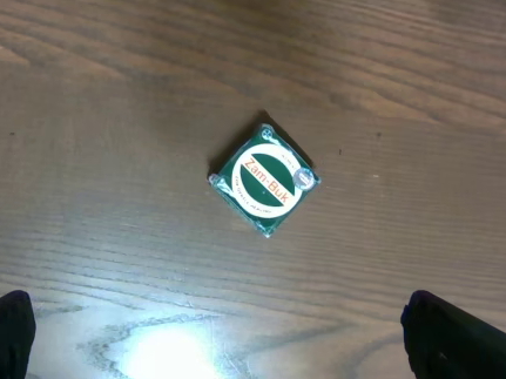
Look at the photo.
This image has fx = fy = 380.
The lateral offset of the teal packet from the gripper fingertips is 1.5 inches to the right.
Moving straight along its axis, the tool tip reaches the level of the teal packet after 7.5 inches.
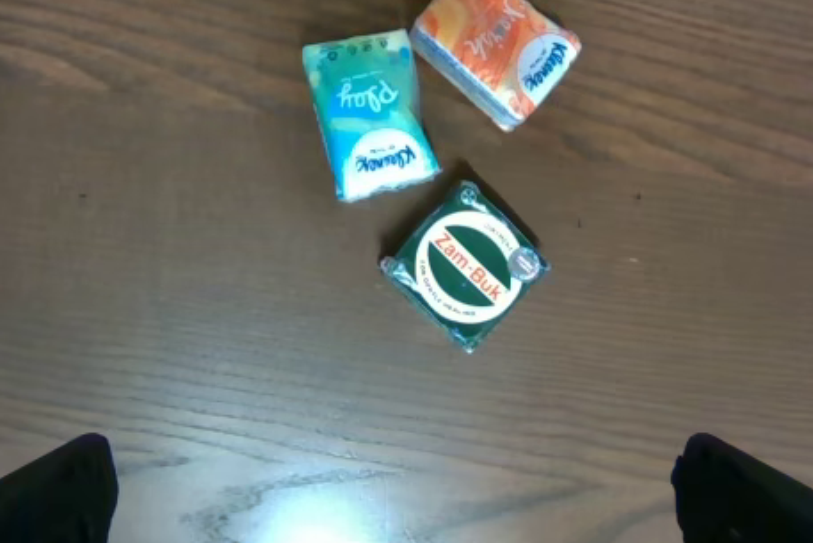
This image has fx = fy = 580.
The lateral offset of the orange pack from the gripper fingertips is 2.2 inches to the right.
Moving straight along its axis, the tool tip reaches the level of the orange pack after 9.1 inches.
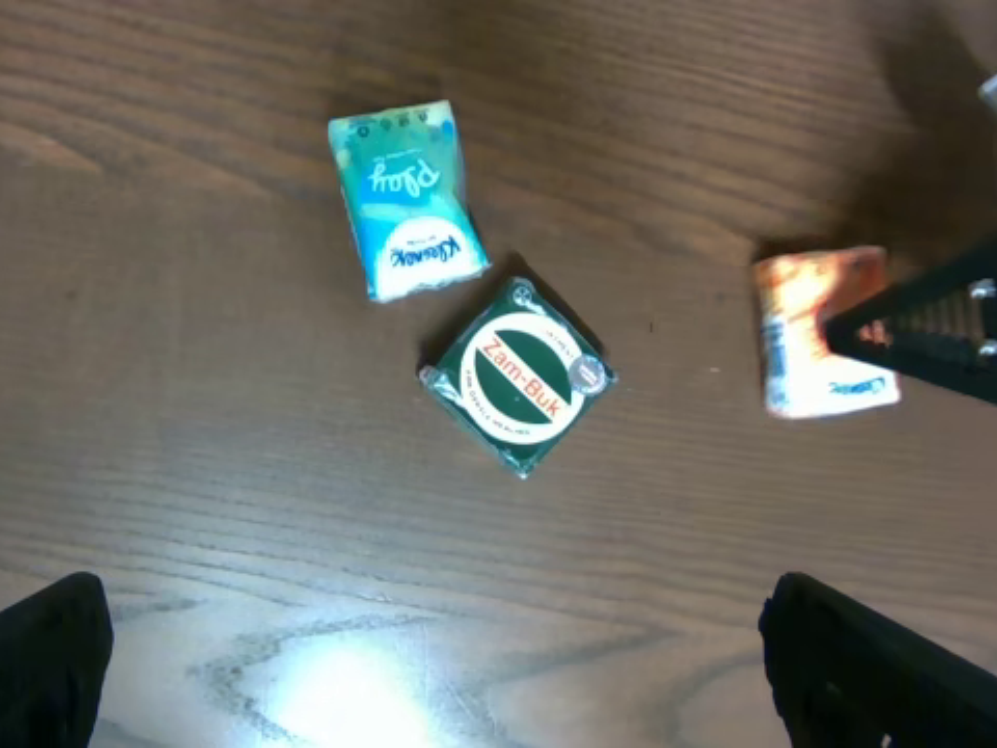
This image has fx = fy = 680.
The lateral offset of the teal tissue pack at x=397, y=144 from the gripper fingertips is 0.6 inches to the left.
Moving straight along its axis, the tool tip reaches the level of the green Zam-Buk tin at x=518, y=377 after 7.5 inches.
